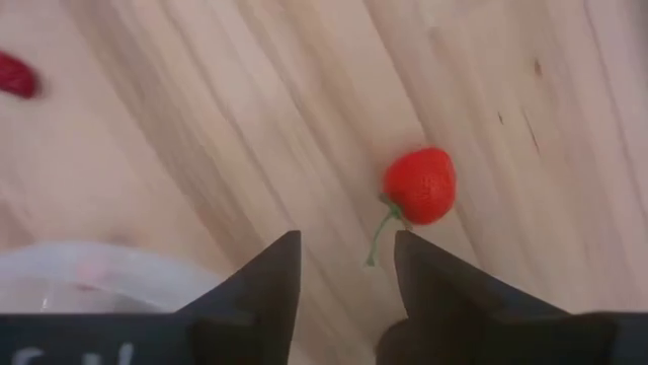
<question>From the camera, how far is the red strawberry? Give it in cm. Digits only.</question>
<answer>16.7</answer>
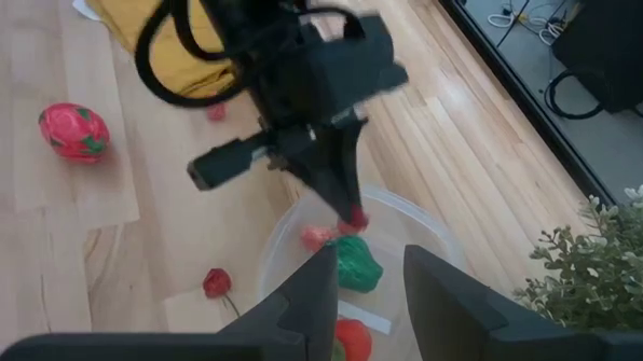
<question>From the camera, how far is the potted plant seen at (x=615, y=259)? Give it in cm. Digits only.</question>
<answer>23.5</answer>
